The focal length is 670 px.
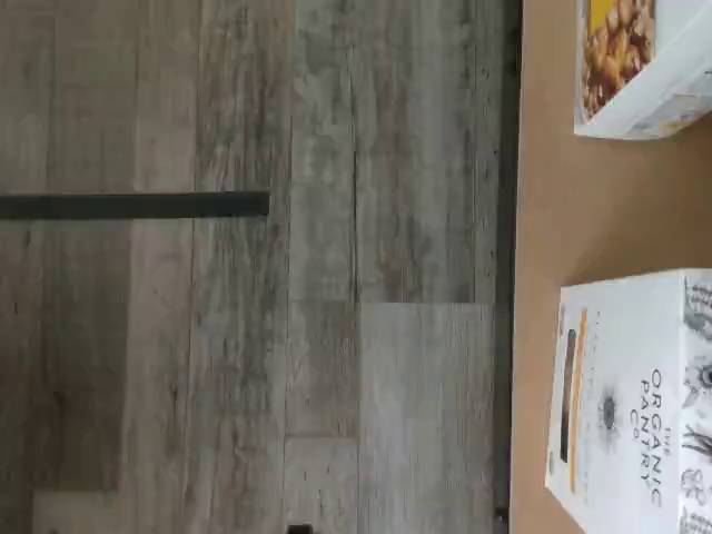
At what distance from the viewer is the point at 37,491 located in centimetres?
49.2

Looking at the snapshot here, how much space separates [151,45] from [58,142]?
102mm

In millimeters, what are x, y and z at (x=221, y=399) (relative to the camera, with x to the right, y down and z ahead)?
(-104, 87, 486)

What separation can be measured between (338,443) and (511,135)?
10.03 inches

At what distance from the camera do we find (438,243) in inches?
19.10

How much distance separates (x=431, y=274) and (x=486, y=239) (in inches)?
1.86

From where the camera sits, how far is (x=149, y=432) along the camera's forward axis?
489mm

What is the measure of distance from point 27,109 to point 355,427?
13.51 inches

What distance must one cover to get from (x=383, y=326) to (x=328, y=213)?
92mm

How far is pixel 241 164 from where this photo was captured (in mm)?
497

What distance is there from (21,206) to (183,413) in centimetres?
19.7

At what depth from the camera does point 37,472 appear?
0.49 meters

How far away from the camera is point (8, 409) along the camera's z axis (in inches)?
19.57

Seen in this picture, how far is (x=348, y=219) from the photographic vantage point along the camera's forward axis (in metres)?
0.49

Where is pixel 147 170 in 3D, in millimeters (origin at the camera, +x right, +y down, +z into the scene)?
(-162, -81, 501)

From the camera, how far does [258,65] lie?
0.50 metres

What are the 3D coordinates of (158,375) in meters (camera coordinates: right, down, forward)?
(-0.151, 0.070, 0.491)

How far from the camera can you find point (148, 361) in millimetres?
492
